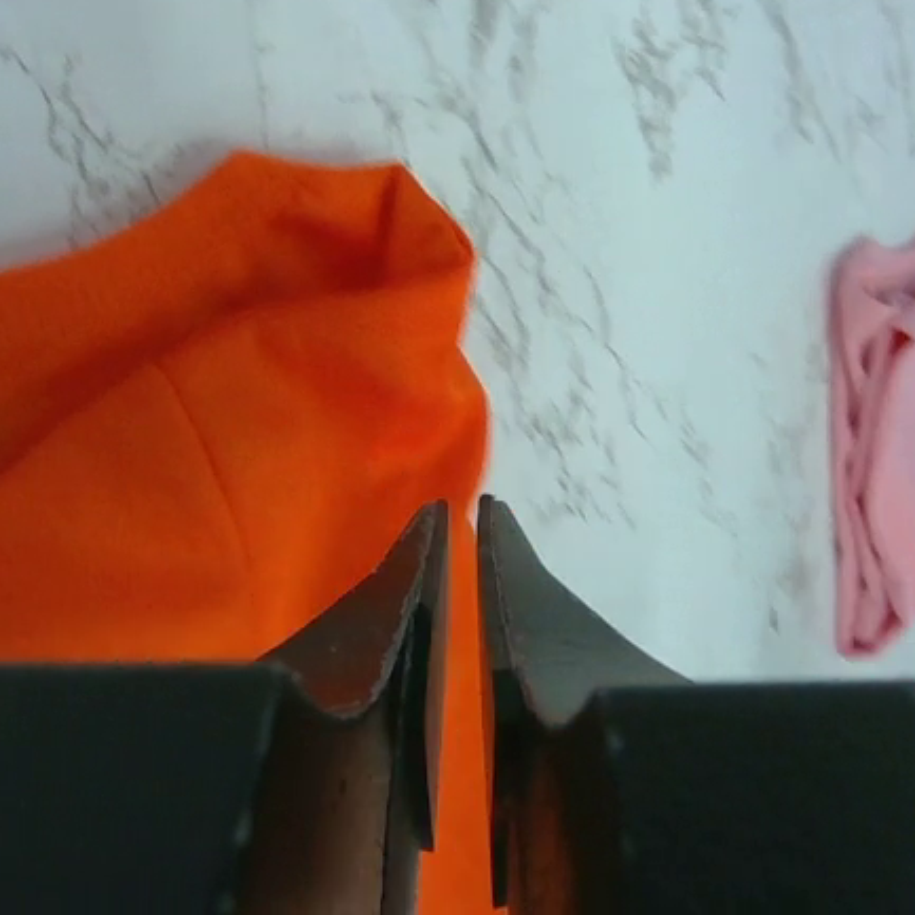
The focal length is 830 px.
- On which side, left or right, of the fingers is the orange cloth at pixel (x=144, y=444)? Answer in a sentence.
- With respect to the fingers, the orange cloth at pixel (x=144, y=444) is located on the left.
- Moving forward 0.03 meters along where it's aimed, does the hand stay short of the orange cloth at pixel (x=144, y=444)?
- No.
